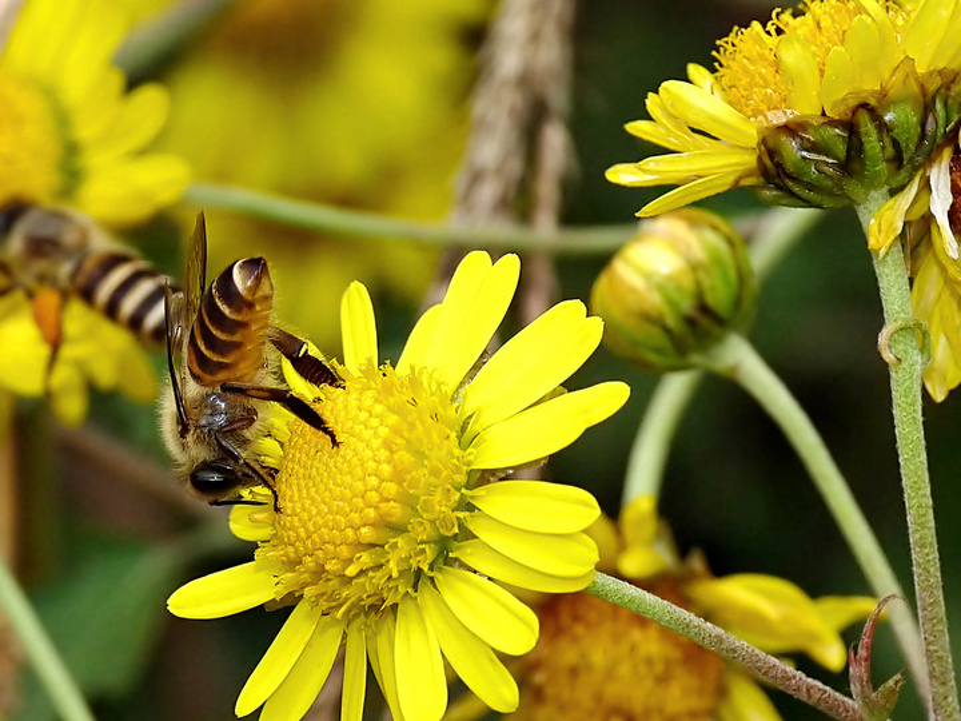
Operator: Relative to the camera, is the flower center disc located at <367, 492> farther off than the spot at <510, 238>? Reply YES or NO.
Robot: NO
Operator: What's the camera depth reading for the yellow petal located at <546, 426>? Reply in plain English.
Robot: That's 3.4 in.
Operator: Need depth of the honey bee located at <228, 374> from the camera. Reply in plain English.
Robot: Its depth is about 4.0 in.
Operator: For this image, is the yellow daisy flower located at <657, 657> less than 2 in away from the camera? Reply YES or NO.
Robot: NO
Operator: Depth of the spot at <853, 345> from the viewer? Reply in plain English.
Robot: Approximately 5.5 in.
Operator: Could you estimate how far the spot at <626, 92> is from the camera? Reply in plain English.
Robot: Approximately 5.9 in.
